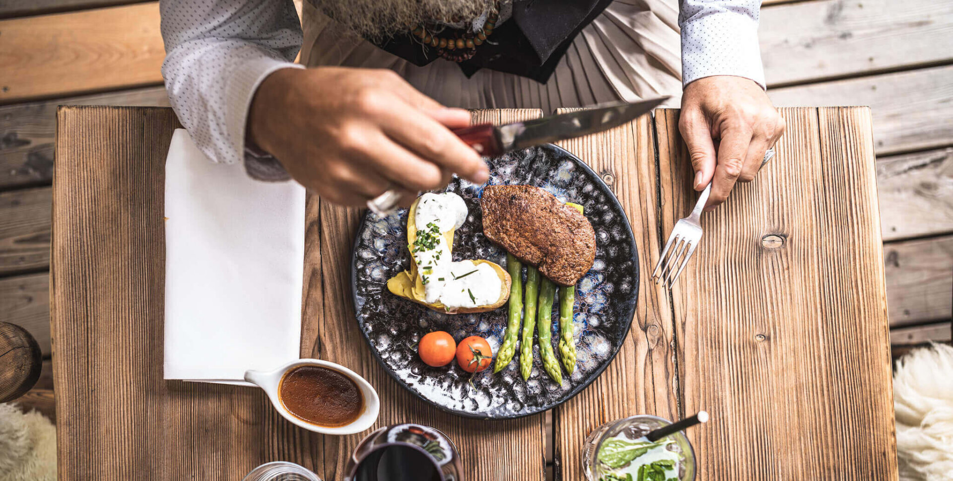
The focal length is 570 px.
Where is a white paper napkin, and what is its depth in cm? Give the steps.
Position in the image: (229, 268)
Edge pixels: (185, 130), (237, 382)
Size in the image = sqrt((237 - 185)^2 + (382 - 130)^2) = 257 px
True size: about 23.5 cm
Distance = focal length * true size / size in the image = 570 * 23.5 / 257 = 52.1 cm
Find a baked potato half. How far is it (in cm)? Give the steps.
Position in the image: (416, 283)
Edge pixels: (411, 264), (506, 300)
Size in the image = sqrt((506 - 411)^2 + (300 - 264)^2) = 102 px
True size: about 9.3 cm
Distance = focal length * true size / size in the image = 570 * 9.3 / 102 = 52.0 cm
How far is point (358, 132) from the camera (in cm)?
36.4
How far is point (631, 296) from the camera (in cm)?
52.6
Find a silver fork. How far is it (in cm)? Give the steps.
Position in the image: (685, 238)
Edge pixels: (655, 281), (768, 149)
Size in the image = sqrt((768 - 655)^2 + (281 - 149)^2) = 174 px
True size: about 16.5 cm
Distance = focal length * true size / size in the image = 570 * 16.5 / 174 = 54.1 cm
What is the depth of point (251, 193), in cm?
53.0
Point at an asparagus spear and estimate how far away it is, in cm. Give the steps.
Position in the image: (567, 322)
Edge pixels: (567, 374), (571, 202)
Size in the image = sqrt((571 - 567)^2 + (374 - 202)^2) = 172 px
True size: about 15.8 cm
Distance = focal length * true size / size in the image = 570 * 15.8 / 172 = 52.4 cm
